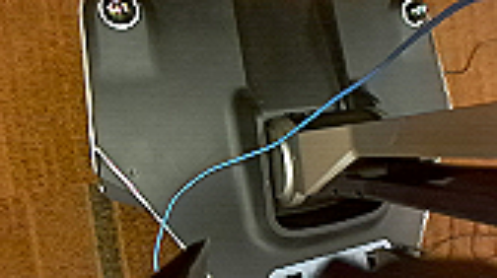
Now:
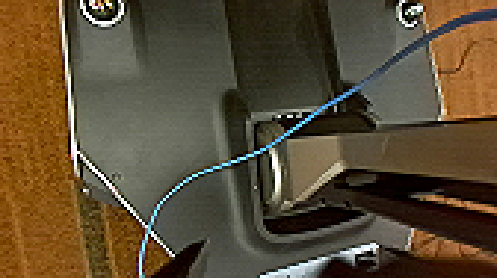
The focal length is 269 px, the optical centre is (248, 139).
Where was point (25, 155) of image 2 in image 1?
[40, 158]
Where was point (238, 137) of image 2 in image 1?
[250, 133]
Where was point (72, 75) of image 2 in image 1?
[90, 78]
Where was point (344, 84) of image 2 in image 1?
[351, 82]
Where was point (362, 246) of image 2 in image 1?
[374, 243]
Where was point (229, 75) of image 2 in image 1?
[238, 74]
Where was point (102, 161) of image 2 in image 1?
[119, 158]
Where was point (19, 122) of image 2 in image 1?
[36, 125]
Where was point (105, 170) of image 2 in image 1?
[122, 167]
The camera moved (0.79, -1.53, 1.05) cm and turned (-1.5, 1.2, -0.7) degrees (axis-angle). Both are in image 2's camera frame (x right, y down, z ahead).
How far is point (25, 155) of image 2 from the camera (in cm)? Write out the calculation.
Match in image 1: (40, 158)
Lens distortion: small
Without the rotation = (40, 158) rotated by (1.5, -1.2, 0.7) degrees = (31, 149)
Parallax in x = 31 − 25 = 6 px, too small to triangulate
Depth ≈ 58.4 cm
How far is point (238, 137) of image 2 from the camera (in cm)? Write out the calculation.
Match in image 1: (250, 133)
Lens distortion: small
Without the rotation = (250, 133) rotated by (1.5, -1.2, 0.7) degrees = (244, 126)
Parallax in y = 126 − 137 = -11 px
Pixels from centre = 126 − 139 = -13 px
Depth = (focal length × move down − pixels from centre × move ahead) ÷ parallax = (269 × (-1.53) − (-13) × 1.05) ÷ (-11) = (-411.57 − (-13.65)) ÷ (-11) = -397.92 ÷ (-11) = 36.2 cm
